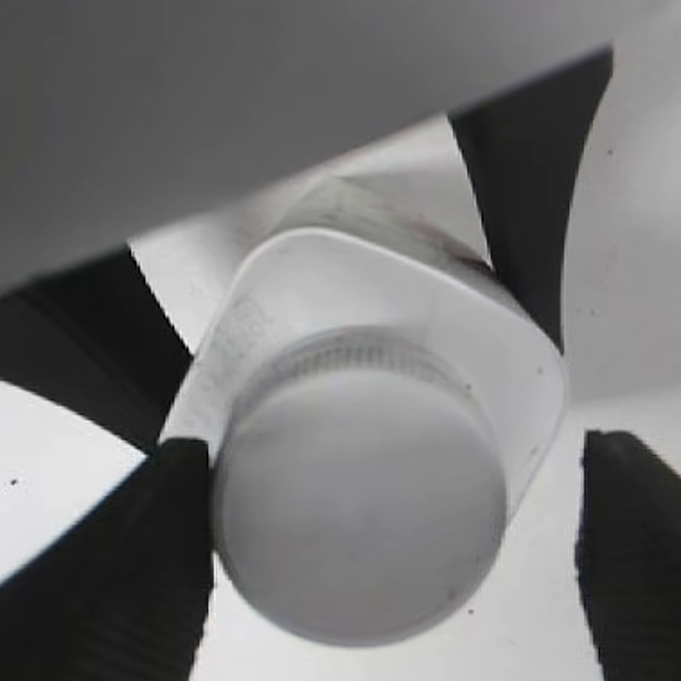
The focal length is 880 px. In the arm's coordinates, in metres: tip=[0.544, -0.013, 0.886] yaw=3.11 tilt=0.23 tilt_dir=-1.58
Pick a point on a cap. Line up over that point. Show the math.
Cap: pixel (360, 486)
Where the gripper would land: (400, 502)
Error right in the picture: about -0.005 m
Error up in the picture: about 0.005 m
Picture right, in the arm's axes = (cos(yaw), sin(yaw)) = (cos(3.11), sin(3.11)) = (-1.000, 0.032)
Picture up, in the arm's axes = (-sin(yaw), cos(yaw)) = (-0.032, -1.000)
Move = error right * picture right + error up * picture up = -0.005 * (-1.000, 0.032) + 0.005 * (-0.032, -1.000) = (0.005, -0.005) m
Goal = tip + move = (0.544, -0.013) + (0.005, -0.005) = (0.549, -0.018) m
Distance to move = sqrt(0.005^2 + (-0.005)^2) = 0.007 m
Lined up before the move (within 0.02 m)? 0.007 < 0.02, so yes
